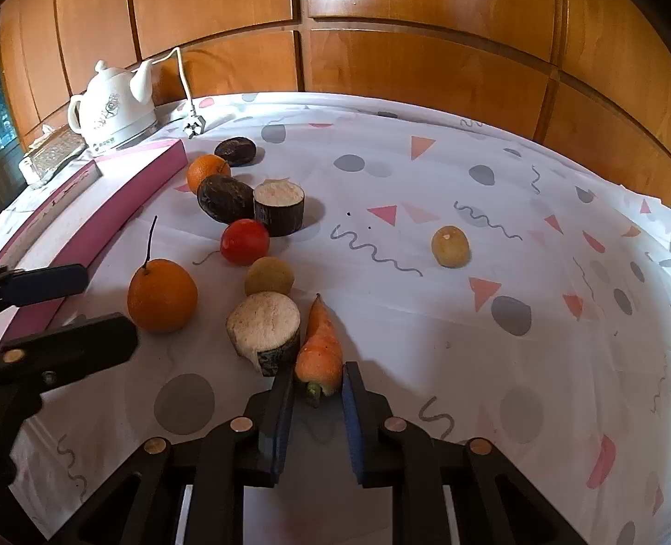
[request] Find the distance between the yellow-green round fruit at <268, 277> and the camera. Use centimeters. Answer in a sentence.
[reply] In this image, the depth of the yellow-green round fruit at <268, 277> is roughly 14.3 cm.
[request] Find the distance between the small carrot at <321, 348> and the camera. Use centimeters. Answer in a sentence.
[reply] In this image, the depth of the small carrot at <321, 348> is roughly 11.5 cm.
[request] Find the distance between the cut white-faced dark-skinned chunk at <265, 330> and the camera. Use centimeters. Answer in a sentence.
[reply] In this image, the depth of the cut white-faced dark-skinned chunk at <265, 330> is roughly 11.6 cm.
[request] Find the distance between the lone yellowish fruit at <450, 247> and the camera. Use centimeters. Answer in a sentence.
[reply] In this image, the depth of the lone yellowish fruit at <450, 247> is roughly 16.9 cm.
